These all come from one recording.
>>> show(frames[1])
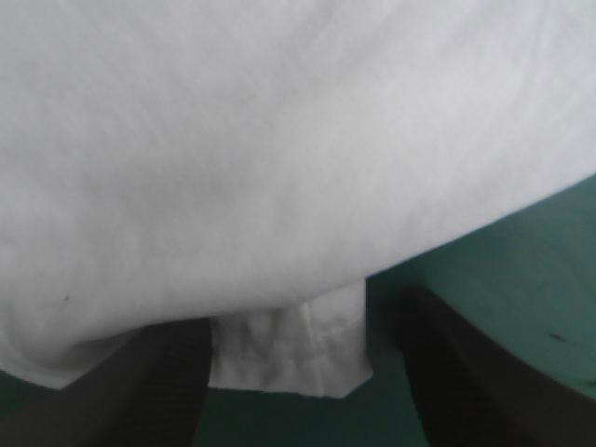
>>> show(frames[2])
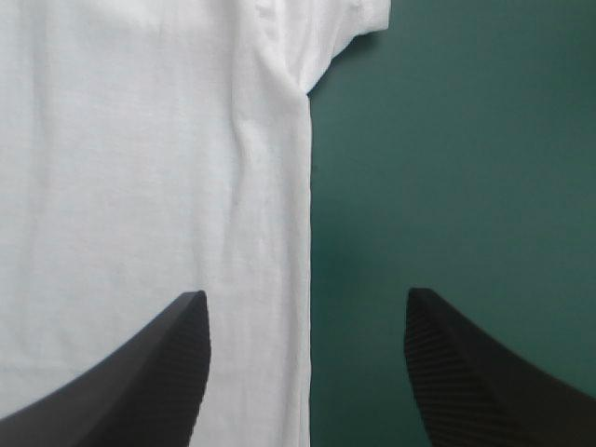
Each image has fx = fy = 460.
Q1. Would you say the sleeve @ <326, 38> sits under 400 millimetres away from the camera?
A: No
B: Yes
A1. B

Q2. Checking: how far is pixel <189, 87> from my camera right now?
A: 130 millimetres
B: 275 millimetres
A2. B

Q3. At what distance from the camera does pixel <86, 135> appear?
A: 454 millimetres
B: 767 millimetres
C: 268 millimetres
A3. C

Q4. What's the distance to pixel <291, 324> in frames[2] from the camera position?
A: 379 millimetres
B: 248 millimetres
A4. B

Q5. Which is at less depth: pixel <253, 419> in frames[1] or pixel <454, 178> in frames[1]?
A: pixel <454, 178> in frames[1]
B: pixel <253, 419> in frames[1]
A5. A

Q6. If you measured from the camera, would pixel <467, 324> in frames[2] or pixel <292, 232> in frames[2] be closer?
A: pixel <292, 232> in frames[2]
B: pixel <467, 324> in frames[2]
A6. B

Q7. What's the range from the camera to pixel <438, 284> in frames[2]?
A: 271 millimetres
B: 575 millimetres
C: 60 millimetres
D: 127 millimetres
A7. A

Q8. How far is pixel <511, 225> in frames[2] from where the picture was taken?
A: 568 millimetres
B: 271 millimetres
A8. B

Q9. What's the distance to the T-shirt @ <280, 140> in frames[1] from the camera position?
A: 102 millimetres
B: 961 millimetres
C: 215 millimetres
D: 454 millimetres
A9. A

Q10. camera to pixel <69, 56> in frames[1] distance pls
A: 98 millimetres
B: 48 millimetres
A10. A

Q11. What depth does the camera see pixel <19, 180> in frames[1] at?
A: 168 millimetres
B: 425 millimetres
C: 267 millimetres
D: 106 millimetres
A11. D

